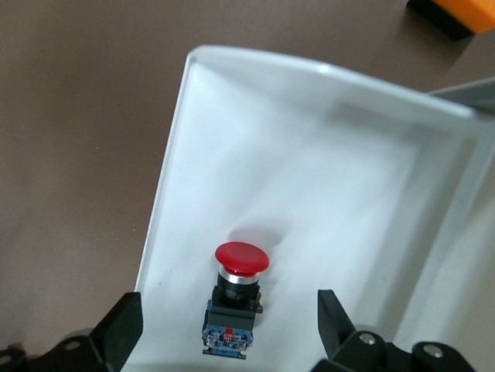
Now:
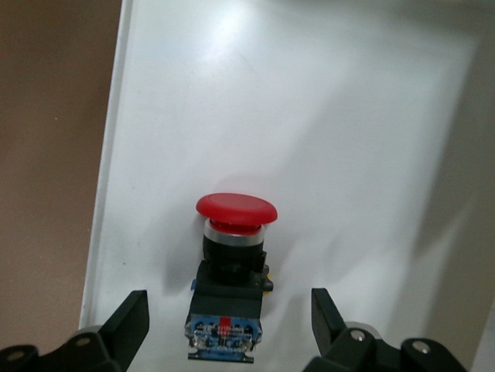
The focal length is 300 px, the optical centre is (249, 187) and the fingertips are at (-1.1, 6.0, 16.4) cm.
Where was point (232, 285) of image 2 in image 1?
[235, 308]
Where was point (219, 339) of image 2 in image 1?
[224, 342]
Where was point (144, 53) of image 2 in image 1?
[185, 143]
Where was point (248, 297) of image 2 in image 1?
[246, 316]
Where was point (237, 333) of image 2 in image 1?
[236, 339]
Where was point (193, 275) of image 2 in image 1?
[209, 296]
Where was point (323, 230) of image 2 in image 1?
[301, 272]
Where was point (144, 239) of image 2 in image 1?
[175, 268]
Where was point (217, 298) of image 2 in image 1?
[225, 316]
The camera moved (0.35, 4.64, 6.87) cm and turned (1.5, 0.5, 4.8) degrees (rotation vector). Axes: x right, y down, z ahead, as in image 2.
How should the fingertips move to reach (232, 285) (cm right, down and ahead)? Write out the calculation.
In image 1: (235, 308)
Lens distortion: small
Corrected for the turn = (235, 308) rotated by (-1.5, -0.5, -4.8) degrees = (243, 318)
Disparity in y = 318 - 285 = 33 px
Pixels from centre = 318 - 187 = 131 px
Depth = (focal length · move down - pixels from centre · move ahead) / disparity = (300 · 4.64 - 131 · 6.87) / 33 = (1392 - 899.97) / 33 = 492.03 / 33 = 14.9 cm
Right of the camera = (x - centre x) · depth / focal length = (232 - 249) · 14.9 / 300 = -0.8 cm
Down from the camera = (y - centre y) · depth / focal length = (285 - 187) · 14.9 / 300 = 4.9 cm
Offset = (right, down, depth) - fingertips = (-0.8, 4.9, 14.9) - (-1.1, 6.0, 16.4) = (0.3, -1.1, -1.5) cm
Would closing now pinch that exact spot? maybe
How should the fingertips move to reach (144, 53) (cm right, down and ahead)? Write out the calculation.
In image 1: (185, 143)
Lens distortion: small
Corrected for the turn = (185, 143) rotated by (-1.5, -0.5, -4.8) degrees = (179, 157)
Disparity in y = 157 - 53 = 104 px
Pixels from centre = 157 - 187 = -30 px
Depth = (focal length · move down - pixels from centre · move ahead) / disparity = (300 · 4.64 - (-30) · 6.87) / 104 = (1392 - (-206.1)) / 104 = 1598.1 / 104 = 15.4 cm
Right of the camera = (x - centre x) · depth / focal length = (144 - 249) · 15.4 / 300 = -5.4 cm
Down from the camera = (y - centre y) · depth / focal length = (53 - 187) · 15.4 / 300 = -6.9 cm
Offset = (right, down, depth) - fingertips = (-5.4, -6.9, 15.4) - (-1.1, 6.0, 16.4) = (-4.3, -12.9, -1.0) cm
Would closing now pinch that exact spot? no
